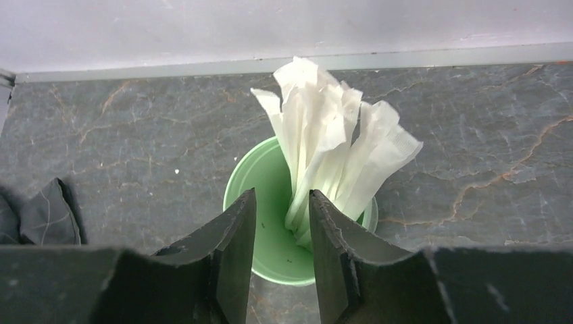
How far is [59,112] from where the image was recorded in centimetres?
54.9

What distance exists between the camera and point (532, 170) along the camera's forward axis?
288 millimetres

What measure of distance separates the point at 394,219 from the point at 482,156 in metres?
0.11

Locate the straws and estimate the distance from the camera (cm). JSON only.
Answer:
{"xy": [324, 135], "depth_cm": 14.9}

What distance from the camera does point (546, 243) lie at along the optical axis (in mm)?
274

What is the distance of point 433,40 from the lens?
339mm

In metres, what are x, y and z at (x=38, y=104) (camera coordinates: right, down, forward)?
(-0.491, -0.116, 0.576)

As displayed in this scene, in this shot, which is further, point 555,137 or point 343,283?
point 555,137

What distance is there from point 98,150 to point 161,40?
220 millimetres

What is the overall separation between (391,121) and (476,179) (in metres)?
0.23

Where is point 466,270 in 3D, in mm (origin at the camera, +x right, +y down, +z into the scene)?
(20, 12, 32)

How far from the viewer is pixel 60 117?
54.5cm

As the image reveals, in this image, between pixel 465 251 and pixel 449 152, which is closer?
pixel 465 251

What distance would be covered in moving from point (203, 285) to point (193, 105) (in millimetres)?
422

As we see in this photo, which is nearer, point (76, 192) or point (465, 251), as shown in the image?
point (465, 251)

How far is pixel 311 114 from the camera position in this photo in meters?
0.15

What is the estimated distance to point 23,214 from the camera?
0.49 metres

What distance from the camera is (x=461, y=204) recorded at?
302 millimetres
